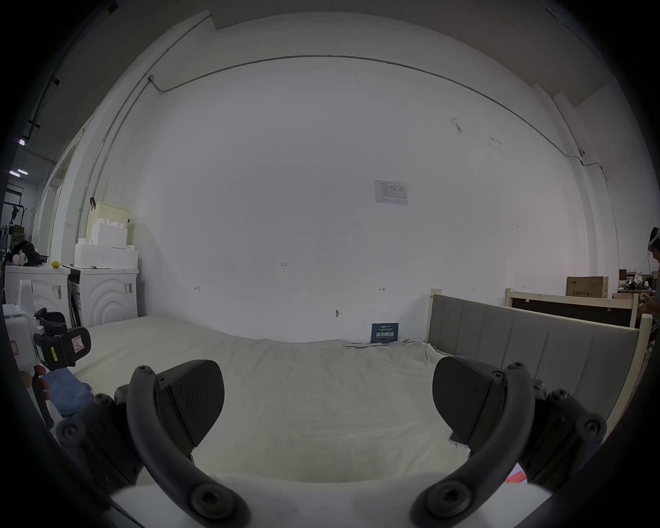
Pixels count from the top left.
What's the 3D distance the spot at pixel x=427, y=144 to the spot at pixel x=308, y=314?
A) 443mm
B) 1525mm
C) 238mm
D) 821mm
B) 1525mm
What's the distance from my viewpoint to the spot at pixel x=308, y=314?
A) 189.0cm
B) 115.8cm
B) 115.8cm
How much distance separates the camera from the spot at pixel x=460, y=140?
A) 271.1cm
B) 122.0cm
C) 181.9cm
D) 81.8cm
B) 122.0cm
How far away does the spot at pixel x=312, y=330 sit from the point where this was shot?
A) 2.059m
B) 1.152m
B) 1.152m
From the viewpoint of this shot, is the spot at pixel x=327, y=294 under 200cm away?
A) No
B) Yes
B) Yes
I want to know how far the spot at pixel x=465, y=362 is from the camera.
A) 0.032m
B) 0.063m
B) 0.063m
